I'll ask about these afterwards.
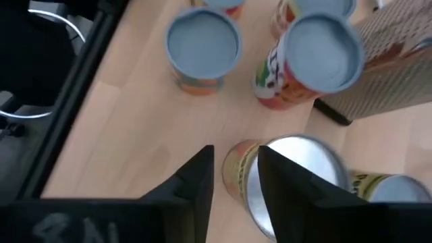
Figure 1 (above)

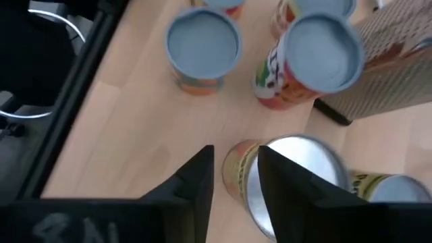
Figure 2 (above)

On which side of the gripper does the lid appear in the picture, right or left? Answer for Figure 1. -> right
